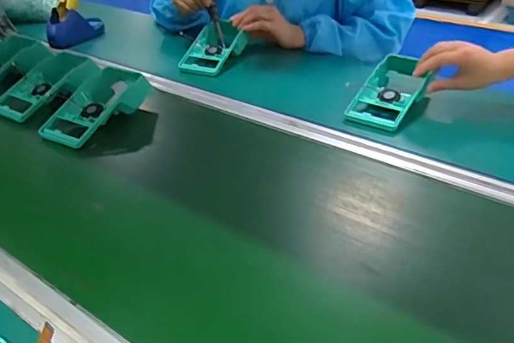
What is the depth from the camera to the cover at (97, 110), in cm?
70.6
